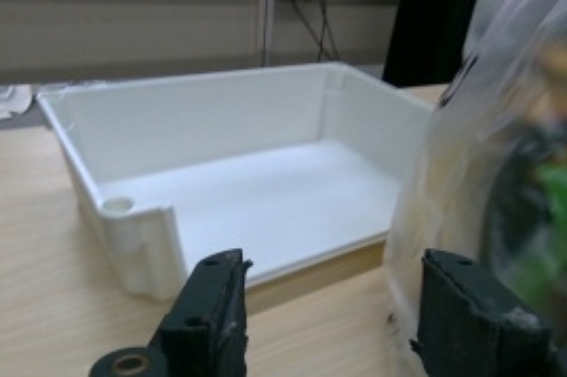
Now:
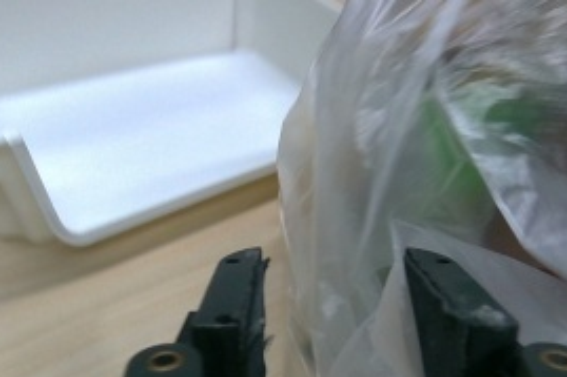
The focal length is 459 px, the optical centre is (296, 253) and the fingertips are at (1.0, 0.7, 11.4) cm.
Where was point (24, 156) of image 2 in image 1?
[171, 221]
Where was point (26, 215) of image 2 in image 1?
[158, 274]
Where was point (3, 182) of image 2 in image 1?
[148, 243]
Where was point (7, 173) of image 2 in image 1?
[153, 235]
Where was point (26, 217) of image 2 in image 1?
[157, 276]
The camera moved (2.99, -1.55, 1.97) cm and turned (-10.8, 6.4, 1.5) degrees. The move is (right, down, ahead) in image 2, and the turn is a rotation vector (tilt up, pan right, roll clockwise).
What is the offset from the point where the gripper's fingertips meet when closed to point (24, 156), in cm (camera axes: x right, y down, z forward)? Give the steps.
Same point in image 1: (171, 221)
Lens distortion: small
Corrected for the turn = (171, 221) rotated by (10.8, -6.4, -1.5) degrees = (107, 133)
Shift in x = 107 - 24 = 83 px
Pixels from centre = 107 - 296 = -189 px
Depth = (focal length × move right - pixels from centre × move ahead) / shift = (459 × 2.99 - (-189) × 1.97) / 83 = (1372.41 - (-372.33)) / 83 = 1744.74 / 83 = 21.0 cm
Right of the camera ≈ -12.6 cm
Down from the camera ≈ -4.5 cm
From the fingertips = (right, down, depth) - fingertips = (-12.6, -4.5, 21.0) - (1.0, 0.7, 11.4) = (-13.6, -5.2, 9.6) cm
If I closed now, would that point be between the fingertips? no
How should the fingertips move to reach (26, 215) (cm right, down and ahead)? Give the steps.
Same point in image 1: (158, 274)
Lens distortion: small
Corrected for the turn = (158, 274) rotated by (10.8, -6.4, -1.5) degrees = (98, 191)
Shift in x = 98 - 26 = 72 px
Pixels from centre = 98 - 296 = -198 px
Depth = (focal length × move right - pixels from centre × move ahead) / shift = (459 × 2.99 - (-198) × 1.97) / 72 = (1372.41 - (-390.06)) / 72 = 1762.47 / 72 = 24.5 cm
Right of the camera = (x - centre x) × depth / focal length = (26 - 296) × 24.5 / 459 = -14.4 cm
Down from the camera = (y - centre y) × depth / focal length = (215 - 253) × 24.5 / 459 = -2.0 cm
From the fingertips = (right, down, depth) - fingertips = (-14.4, -2.0, 24.5) - (1.0, 0.7, 11.4) = (-15.4, -2.7, 13.1) cm
If I closed now, would that point be between the fingertips? no
